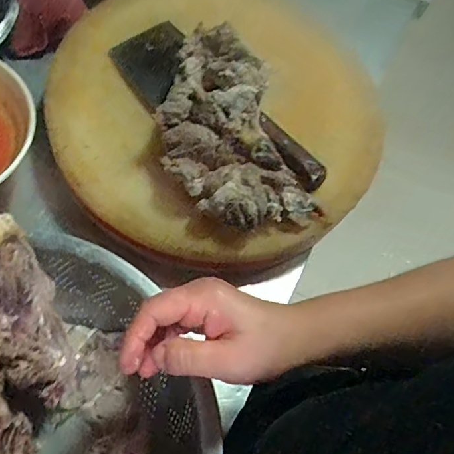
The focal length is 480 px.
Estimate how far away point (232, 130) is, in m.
0.48
